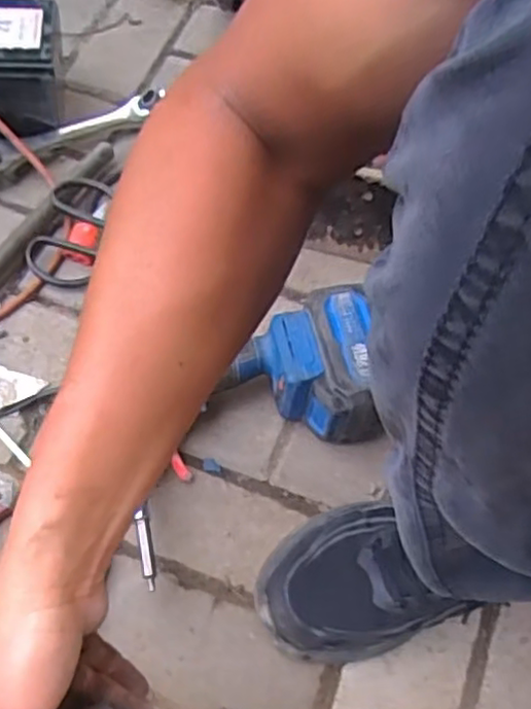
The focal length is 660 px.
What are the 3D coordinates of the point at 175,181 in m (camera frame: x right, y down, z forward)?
(-0.040, -0.066, 0.294)

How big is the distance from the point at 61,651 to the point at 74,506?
6.1 cm

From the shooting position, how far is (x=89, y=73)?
2.725 feet

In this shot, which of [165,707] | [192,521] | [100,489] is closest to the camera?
[100,489]

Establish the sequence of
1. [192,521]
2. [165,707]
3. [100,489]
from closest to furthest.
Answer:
[100,489], [165,707], [192,521]

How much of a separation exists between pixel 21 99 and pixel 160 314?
53.5 cm

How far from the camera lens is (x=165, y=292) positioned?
0.287 m

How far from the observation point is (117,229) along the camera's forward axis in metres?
0.296

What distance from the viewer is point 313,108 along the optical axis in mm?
280

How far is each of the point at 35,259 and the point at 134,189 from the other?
0.379 m

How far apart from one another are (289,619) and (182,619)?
0.277 feet

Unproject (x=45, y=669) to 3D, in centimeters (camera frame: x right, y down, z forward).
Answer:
(-8.8, 12.7, 23.7)

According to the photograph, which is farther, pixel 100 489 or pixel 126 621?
pixel 126 621

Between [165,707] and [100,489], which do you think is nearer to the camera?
[100,489]

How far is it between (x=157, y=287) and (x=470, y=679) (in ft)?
1.272

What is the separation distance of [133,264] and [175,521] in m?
0.291

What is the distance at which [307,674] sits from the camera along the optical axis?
467 mm

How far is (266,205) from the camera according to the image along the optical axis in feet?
1.024

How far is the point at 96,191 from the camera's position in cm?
69.2

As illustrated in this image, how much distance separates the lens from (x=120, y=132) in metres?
0.771

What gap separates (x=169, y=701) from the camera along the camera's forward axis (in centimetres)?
43.5

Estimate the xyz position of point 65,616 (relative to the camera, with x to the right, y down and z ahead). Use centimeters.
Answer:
(-8.3, 10.9, 25.0)
